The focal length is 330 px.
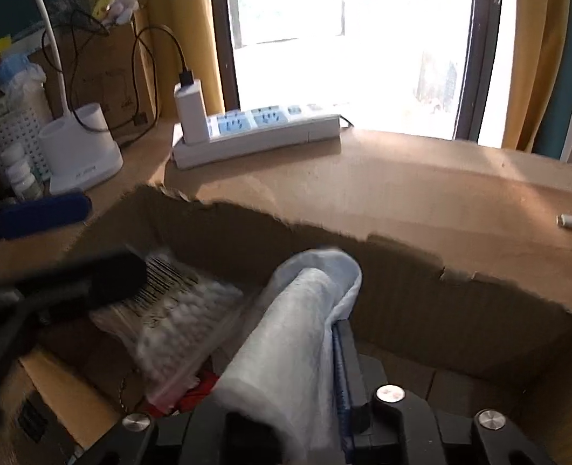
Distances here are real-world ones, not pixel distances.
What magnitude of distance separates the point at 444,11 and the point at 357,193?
3.243 ft

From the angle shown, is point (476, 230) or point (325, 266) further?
point (476, 230)

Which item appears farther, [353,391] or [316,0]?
[316,0]

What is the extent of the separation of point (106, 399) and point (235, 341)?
0.090 meters

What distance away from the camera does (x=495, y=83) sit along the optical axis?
34.90 inches

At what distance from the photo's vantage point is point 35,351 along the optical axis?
132 millimetres

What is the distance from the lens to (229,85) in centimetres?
69.4

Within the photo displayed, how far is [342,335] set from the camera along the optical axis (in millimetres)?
104

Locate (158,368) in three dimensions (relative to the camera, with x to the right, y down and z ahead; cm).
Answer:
(-6.2, 6.4, 14.1)

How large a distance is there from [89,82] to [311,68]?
0.899 meters

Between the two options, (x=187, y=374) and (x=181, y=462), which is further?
(x=187, y=374)

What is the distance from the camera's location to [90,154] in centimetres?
35.5

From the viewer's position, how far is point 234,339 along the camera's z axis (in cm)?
16.1

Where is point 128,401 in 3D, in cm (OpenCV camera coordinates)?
(-9.1, 9.4, 15.5)

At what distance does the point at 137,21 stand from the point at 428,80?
101.1 centimetres

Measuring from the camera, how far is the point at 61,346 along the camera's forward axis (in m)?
0.159

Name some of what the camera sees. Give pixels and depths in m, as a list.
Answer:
- open cardboard box (424, 257): 0.129 m

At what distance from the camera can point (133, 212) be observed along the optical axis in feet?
0.643
